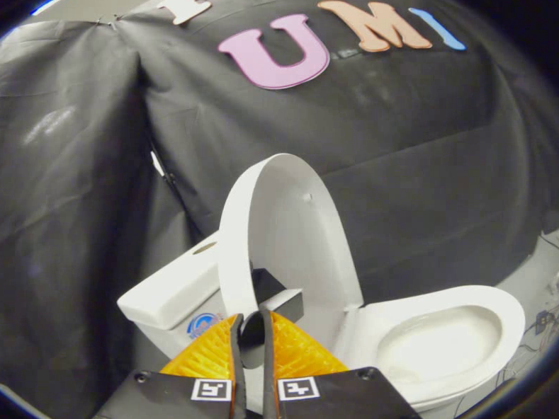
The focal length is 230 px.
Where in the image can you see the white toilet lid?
(288, 245)

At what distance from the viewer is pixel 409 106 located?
1.755ft

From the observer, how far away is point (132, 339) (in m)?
0.358

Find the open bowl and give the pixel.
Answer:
(441, 347)

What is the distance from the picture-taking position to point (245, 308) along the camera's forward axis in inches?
5.15

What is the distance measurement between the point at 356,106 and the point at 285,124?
8.24 inches

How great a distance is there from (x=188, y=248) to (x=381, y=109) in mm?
707

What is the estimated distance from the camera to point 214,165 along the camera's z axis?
650 millimetres

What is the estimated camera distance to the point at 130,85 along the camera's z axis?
1.643 ft

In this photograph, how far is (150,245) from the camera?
527 millimetres

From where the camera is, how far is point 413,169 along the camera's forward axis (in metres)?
0.586

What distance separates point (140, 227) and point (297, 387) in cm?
58.2

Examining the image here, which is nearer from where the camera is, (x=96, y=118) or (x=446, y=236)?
(x=96, y=118)

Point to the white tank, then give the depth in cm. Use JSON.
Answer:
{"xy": [171, 294], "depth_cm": 21.1}

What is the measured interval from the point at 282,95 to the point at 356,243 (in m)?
0.532

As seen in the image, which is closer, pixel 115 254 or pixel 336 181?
pixel 115 254

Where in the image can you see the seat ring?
[508,312]

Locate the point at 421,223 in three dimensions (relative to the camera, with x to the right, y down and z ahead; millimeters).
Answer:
(439, 39, 617)

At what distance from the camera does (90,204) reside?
0.374 m

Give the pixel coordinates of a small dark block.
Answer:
(278,294)

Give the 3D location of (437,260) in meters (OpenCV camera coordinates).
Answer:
(0.538, 0.180, 0.633)

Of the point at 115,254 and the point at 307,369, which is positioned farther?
the point at 115,254
